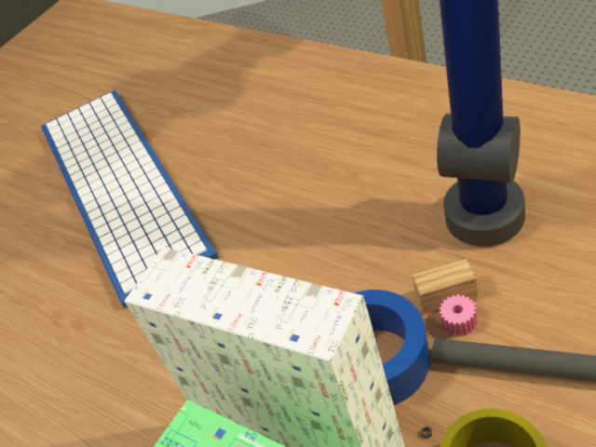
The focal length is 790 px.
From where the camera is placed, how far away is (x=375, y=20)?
2946mm

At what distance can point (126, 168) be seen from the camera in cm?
112.2

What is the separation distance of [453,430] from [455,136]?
0.300 metres

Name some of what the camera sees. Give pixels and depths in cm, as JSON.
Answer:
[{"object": "gear", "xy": [458, 315], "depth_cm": 81.7}]

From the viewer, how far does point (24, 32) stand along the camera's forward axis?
58.92 inches

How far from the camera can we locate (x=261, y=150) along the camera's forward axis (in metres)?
1.103

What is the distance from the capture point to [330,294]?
1.851ft

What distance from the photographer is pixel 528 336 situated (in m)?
0.807

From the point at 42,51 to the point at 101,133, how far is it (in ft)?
1.126

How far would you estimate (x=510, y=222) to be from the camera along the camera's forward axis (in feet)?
2.866

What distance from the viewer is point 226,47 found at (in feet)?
4.266

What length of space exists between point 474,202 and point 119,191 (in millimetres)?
489

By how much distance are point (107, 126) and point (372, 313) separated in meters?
0.571

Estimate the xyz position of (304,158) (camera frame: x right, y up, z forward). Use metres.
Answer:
(0.009, 0.088, 1.070)

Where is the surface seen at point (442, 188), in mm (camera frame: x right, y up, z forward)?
(179, 43, 975)

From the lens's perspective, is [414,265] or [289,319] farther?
[414,265]

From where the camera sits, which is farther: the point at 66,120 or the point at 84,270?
the point at 66,120

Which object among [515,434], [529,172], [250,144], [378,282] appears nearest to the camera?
[515,434]
